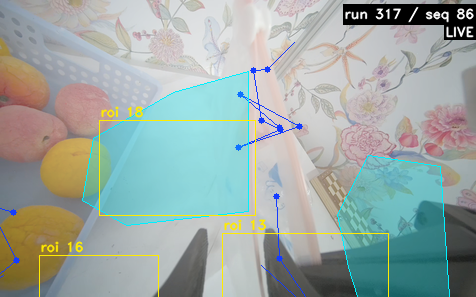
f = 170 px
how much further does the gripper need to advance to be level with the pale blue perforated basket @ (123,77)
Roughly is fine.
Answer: ~22 cm
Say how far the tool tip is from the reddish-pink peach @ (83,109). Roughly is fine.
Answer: ~25 cm
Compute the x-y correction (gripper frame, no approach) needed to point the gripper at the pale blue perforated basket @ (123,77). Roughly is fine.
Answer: 18 cm to the left / 6 cm up
